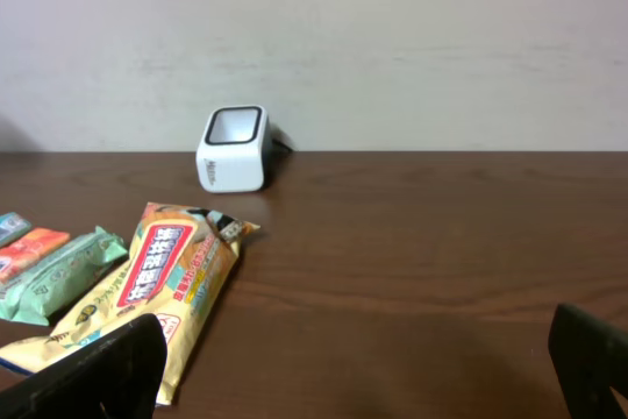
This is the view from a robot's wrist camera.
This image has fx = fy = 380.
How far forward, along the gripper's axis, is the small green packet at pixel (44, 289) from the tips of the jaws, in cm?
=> 18.8 cm
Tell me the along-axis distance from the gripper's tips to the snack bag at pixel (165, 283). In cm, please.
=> 17.7 cm
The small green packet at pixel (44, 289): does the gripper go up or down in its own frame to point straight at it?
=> down
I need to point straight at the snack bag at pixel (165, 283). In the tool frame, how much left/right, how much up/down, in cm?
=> left: 14.9 cm, down: 11.0 cm
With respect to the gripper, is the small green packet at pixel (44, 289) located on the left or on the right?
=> left
